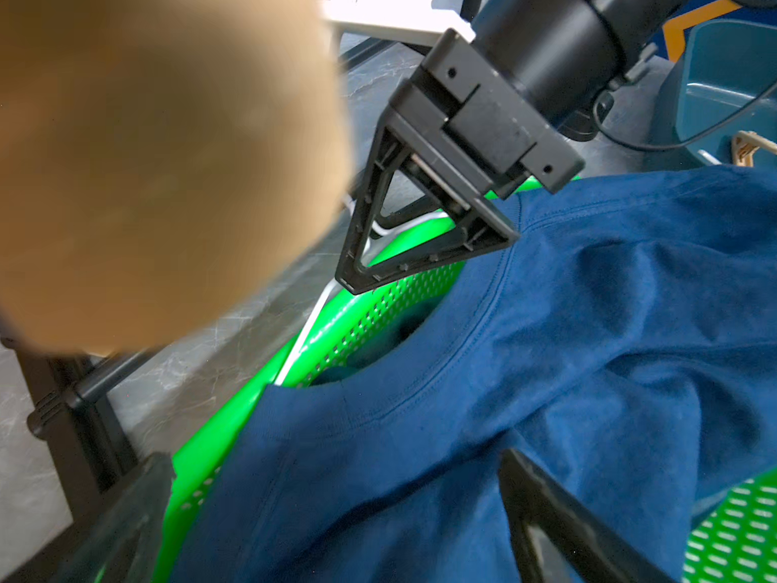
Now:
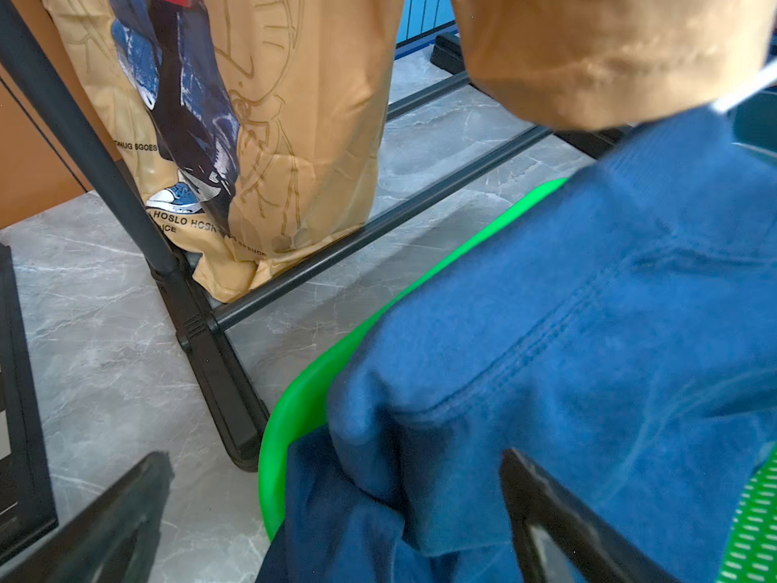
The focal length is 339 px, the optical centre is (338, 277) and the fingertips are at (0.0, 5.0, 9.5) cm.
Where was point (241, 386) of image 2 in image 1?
[110, 477]
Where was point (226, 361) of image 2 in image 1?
[93, 446]
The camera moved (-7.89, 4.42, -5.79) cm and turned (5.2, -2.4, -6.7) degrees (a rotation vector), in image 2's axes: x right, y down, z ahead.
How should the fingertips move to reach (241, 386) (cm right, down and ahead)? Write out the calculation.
In image 1: (110, 477)
Lens distortion: small
With the camera's turn undone = (110, 477) rotated by (-5.2, 2.4, 6.7) degrees = (94, 485)
Shift in x = 94 − 241 = -147 px
Pixels from centre = 94 − 338 = -244 px
Depth = (focal length × move right − pixels from centre × move ahead) ÷ shift = (339 × (-7.89) − (-244) × (-5.79)) ÷ (-147) = (-2674.71 − 1412.76) ÷ (-147) = -4087.47 ÷ (-147) = 27.8 cm
Right of the camera ≈ -7.9 cm
Down from the camera ≈ 8.4 cm
From the fingertips = (right, down, depth) − fingertips = (-7.9, 8.4, 27.8) − (0.0, 5.0, 9.5) = (-7.9, 3.4, 18.3) cm
Between the fingers? no
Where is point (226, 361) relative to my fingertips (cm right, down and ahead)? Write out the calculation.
In image 1: (93, 446)
Lens distortion: small
With the camera's turn undone = (93, 446) rotated by (-5.2, 2.4, 6.7) degrees = (83, 450)
Shift in x = 83 − 226 = -143 px
Pixels from centre = 83 − 338 = -255 px
Depth = (focal length × move right − pixels from centre × move ahead) ÷ shift = (339 × (-7.89) − (-255) × (-5.79)) ÷ (-143) = (-2674.71 − 1476.45) ÷ (-143) = -4151.16 ÷ (-143) = 29.0 cm
Right of the camera ≈ -9.6 cm
Down from the camera ≈ 6.8 cm
From the fingertips = (right, down, depth) − fingertips = (-9.6, 6.8, 29.0) − (0.0, 5.0, 9.5) = (-9.6, 1.8, 19.5) cm
Between the fingers? no
